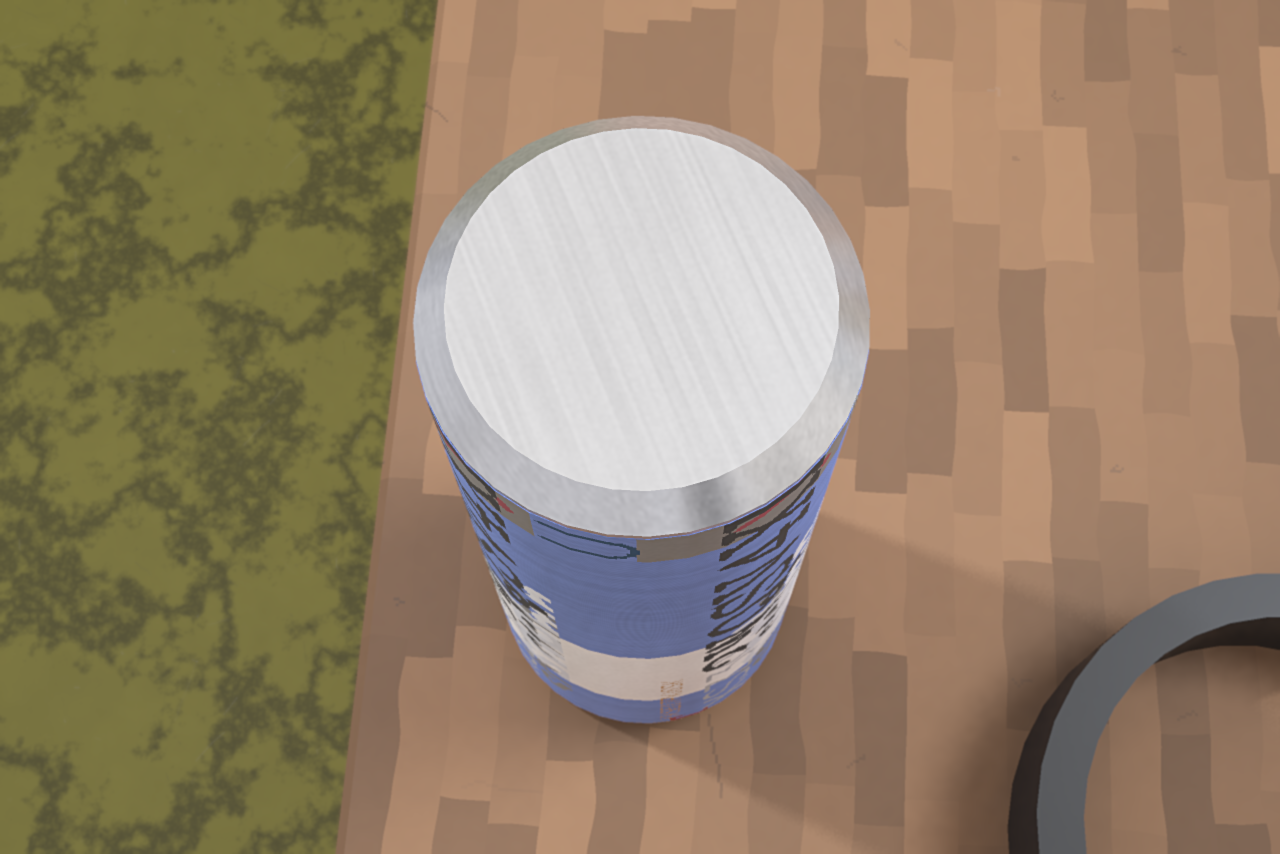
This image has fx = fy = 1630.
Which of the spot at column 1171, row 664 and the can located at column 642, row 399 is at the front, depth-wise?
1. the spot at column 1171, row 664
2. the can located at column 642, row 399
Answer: 2
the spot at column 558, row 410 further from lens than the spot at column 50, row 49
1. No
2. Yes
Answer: 1
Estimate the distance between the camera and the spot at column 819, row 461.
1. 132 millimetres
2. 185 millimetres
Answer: 2
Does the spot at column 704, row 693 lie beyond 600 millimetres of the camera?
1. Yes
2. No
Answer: 2
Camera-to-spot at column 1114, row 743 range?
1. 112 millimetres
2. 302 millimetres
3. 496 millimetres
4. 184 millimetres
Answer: 2
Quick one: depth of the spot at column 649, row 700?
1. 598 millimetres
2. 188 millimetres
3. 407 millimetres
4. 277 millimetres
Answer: 4
